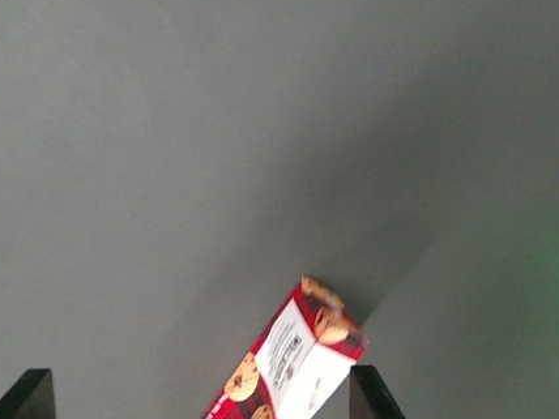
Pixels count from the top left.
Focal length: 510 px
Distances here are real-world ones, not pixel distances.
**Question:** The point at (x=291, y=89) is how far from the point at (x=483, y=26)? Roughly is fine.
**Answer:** 0.17 m

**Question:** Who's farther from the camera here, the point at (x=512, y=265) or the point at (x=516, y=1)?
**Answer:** the point at (x=512, y=265)

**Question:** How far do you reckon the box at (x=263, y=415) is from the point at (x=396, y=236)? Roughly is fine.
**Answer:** 0.20 m

